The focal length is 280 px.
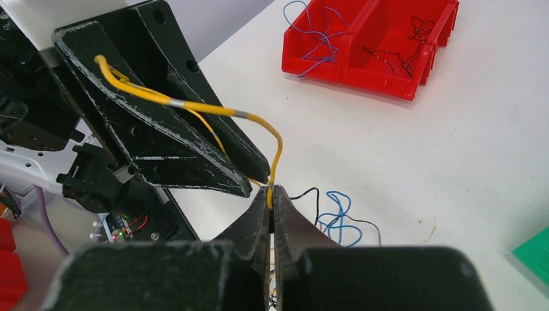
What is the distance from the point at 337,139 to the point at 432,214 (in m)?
0.169

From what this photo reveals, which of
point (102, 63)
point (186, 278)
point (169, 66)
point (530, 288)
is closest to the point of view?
point (186, 278)

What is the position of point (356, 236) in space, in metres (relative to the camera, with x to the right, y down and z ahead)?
(0.104, 0.101, 0.357)

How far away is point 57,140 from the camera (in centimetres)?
24.8

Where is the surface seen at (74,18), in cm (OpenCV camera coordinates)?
(-10.5, -7.3, 14.4)

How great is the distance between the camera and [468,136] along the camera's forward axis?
0.375m

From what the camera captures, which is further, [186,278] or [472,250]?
[472,250]

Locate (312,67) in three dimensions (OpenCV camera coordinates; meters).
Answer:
(0.065, -0.156, 0.482)

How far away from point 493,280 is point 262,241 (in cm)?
33.0

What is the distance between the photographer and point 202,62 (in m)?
0.682

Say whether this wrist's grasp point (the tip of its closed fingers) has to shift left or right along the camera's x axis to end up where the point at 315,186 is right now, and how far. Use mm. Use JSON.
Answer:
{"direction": "right", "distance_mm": 61}

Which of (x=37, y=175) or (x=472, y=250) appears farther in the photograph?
(x=37, y=175)

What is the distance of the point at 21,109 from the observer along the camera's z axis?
225 millimetres

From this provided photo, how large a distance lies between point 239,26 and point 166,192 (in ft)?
1.652

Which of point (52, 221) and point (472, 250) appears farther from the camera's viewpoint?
point (52, 221)

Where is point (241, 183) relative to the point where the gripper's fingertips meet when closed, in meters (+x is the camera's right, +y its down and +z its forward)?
(-0.017, -0.004, 0.007)

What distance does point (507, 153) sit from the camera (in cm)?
34.8

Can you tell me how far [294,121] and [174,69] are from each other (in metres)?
0.337

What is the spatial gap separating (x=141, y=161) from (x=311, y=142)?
31.4 centimetres

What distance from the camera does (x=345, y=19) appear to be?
21.42 inches

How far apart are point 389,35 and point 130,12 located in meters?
0.480

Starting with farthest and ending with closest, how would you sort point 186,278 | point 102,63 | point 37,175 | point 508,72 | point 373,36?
point 373,36 → point 508,72 → point 37,175 → point 102,63 → point 186,278

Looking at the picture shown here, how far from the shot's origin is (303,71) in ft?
1.628

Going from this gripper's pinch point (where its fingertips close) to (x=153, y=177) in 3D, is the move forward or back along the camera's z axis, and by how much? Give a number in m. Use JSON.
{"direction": "forward", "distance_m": 0.035}

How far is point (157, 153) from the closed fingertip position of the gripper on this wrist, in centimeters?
8.1

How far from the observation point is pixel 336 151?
43.1 centimetres

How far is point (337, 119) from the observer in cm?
46.1
